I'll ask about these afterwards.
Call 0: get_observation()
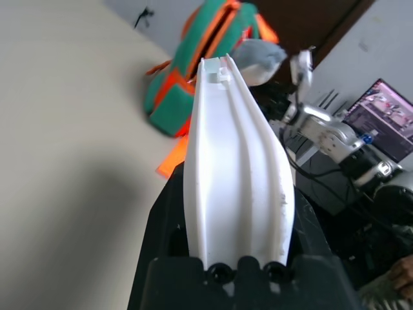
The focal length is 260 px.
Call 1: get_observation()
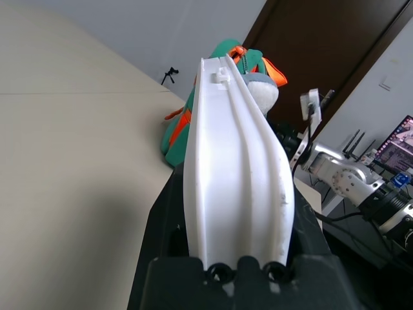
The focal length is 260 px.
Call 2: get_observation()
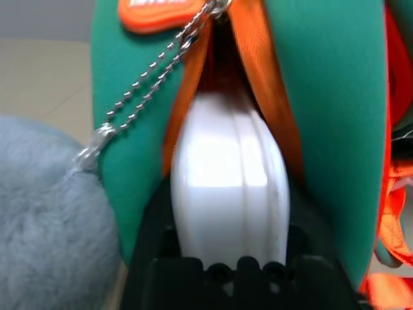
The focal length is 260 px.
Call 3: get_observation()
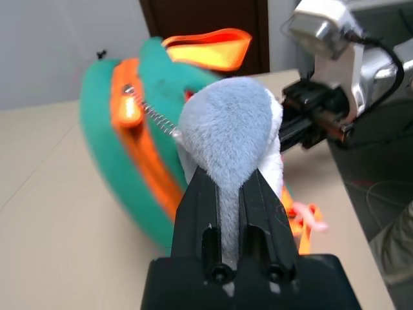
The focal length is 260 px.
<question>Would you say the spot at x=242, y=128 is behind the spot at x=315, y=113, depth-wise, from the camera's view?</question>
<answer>no</answer>
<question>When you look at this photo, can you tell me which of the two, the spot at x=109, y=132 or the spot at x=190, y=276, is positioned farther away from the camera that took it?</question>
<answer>spot at x=109, y=132</answer>
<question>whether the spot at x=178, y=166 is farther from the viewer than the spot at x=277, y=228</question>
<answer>yes</answer>
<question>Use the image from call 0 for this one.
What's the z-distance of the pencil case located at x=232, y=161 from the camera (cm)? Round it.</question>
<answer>9</answer>
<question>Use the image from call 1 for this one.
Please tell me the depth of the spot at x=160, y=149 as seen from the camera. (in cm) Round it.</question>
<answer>52</answer>
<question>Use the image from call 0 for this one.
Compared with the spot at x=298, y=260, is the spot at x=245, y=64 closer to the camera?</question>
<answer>no</answer>
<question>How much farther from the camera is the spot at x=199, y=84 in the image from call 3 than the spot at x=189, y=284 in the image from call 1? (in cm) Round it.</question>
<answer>13</answer>
